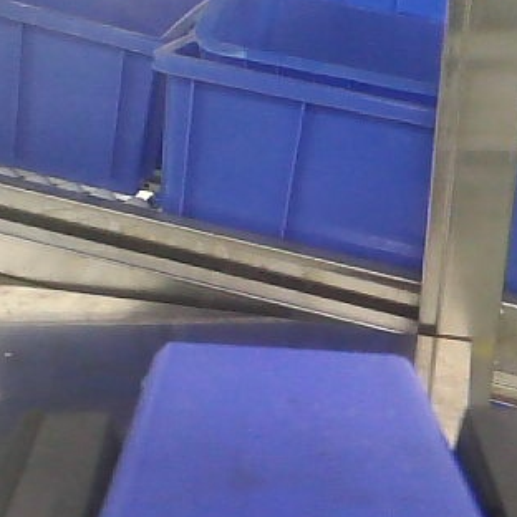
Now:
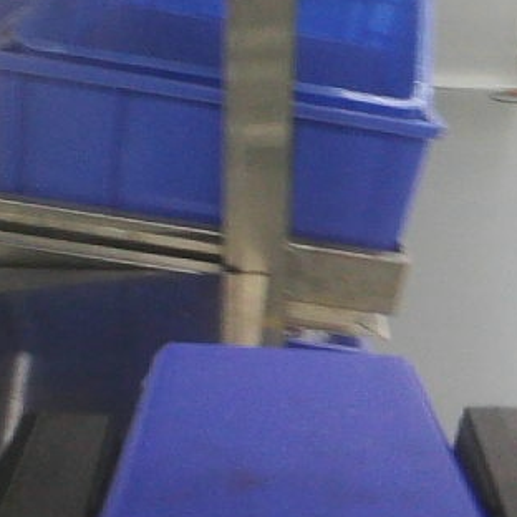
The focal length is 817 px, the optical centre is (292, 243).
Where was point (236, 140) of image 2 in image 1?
[449, 170]
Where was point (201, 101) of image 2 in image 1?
[400, 122]
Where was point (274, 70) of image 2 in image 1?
[507, 85]
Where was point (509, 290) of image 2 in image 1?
out of view
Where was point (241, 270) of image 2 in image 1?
[440, 332]
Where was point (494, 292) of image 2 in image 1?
out of view
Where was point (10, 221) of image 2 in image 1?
[175, 247]
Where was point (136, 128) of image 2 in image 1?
[324, 150]
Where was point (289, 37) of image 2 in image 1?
out of view
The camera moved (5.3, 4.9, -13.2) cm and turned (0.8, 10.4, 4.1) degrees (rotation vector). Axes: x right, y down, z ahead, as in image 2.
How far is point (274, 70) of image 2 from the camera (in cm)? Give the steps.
Match in image 1: (507, 85)
Lens distortion: small
With the camera's turn undone = (507, 85) rotated by (-0.8, -10.4, -4.1) degrees = (343, 92)
Parallax in x = 343 - 274 = 69 px
Pixels from centre = 343 - 292 = 51 px
Depth = (focal length * move right - pixels from centre * move ahead) / parallax = (817 * 5.3 - 51 * (-13.2)) / 69 = (4330.1 - (-673.2)) / 69 = 5003.3 / 69 = 72.5 cm
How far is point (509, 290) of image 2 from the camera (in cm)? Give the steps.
Match in image 1: out of view, so can't triangulate
Depth by eye ~ 234.3 cm
